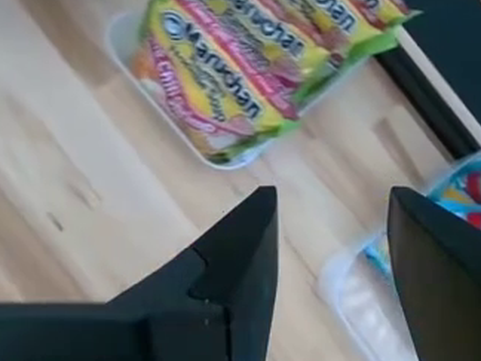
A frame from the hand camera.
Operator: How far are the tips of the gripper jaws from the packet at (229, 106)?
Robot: 22.7 centimetres, roughly.
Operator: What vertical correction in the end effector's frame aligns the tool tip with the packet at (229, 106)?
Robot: You'd move 4.6 centimetres down.
